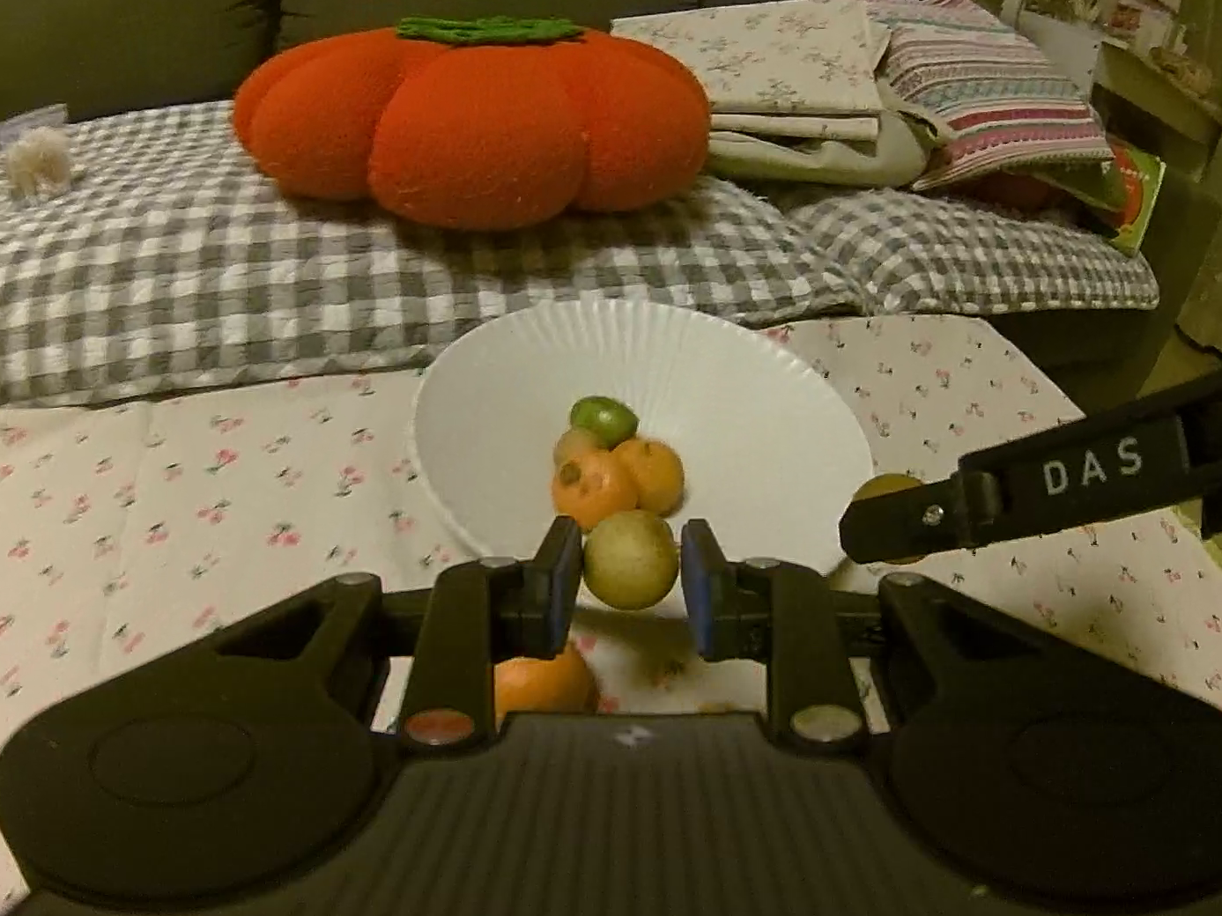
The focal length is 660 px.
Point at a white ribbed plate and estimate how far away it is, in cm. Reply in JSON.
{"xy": [774, 456], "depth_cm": 32.5}
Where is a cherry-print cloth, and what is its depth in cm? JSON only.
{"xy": [94, 540], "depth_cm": 22.7}
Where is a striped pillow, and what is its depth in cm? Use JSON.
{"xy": [1015, 114], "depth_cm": 60.3}
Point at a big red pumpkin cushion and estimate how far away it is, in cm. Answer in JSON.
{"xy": [496, 122], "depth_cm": 34.9}
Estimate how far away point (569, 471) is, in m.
0.27
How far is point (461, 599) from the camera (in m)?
0.09
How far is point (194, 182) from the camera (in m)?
0.40
